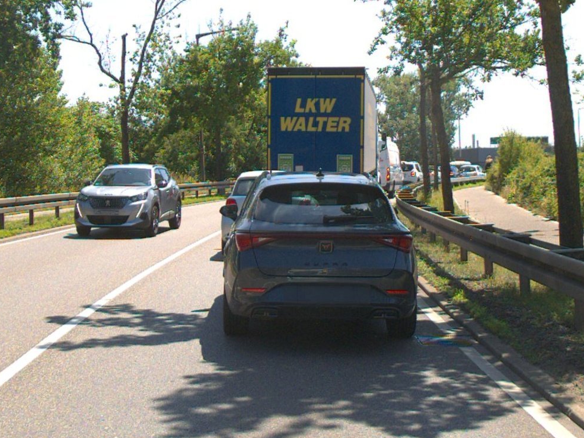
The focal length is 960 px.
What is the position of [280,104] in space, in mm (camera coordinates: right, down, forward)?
(-293, -2885, 25257)

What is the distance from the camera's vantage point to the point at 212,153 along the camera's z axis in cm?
5813

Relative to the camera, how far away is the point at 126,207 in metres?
21.3

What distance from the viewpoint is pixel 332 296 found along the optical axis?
25.6 feet

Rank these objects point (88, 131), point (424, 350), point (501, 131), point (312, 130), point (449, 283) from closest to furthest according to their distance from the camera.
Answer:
point (424, 350)
point (449, 283)
point (312, 130)
point (501, 131)
point (88, 131)

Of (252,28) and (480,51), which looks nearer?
(480,51)

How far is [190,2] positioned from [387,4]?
49.9 ft

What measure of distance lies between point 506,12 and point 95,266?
12.7m

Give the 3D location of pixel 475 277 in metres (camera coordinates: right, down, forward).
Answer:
(2.31, 0.70, 12.34)

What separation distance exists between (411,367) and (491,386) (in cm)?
83

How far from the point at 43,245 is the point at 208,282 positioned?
6631mm

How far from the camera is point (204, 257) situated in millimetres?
16247

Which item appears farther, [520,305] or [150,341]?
[520,305]

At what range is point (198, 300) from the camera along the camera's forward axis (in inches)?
432

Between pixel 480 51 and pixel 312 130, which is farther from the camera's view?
pixel 312 130

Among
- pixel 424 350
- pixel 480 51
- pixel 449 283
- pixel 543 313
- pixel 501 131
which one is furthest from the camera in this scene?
pixel 501 131

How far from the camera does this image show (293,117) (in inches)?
994

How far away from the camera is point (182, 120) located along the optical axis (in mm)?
47448

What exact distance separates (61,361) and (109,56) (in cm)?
2783

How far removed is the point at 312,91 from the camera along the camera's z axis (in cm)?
2517

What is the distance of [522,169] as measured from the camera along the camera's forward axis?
37.4 m

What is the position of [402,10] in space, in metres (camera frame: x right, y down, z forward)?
(2.41, -4.33, 20.86)

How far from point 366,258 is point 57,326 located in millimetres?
3166
